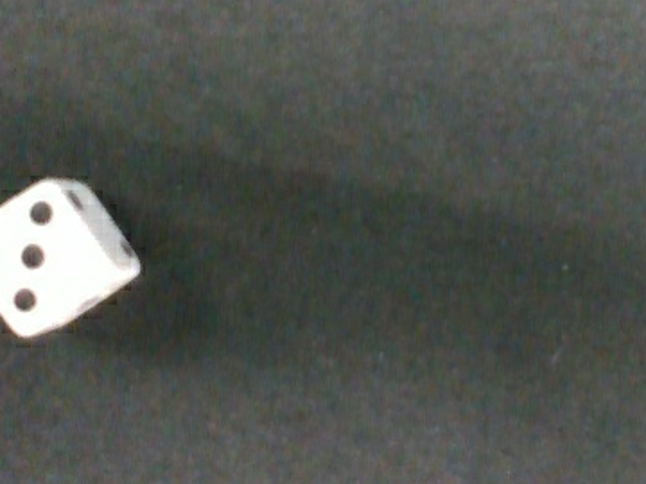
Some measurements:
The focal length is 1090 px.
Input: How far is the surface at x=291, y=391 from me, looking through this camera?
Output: Looks like 15.9 cm.
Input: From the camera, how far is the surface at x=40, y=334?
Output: Roughly 16.2 cm.
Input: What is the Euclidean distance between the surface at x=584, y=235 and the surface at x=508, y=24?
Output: 3.3 cm or so.
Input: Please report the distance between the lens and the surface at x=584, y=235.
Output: Depth: 15.6 cm.
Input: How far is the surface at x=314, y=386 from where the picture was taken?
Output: About 15.9 cm from the camera.
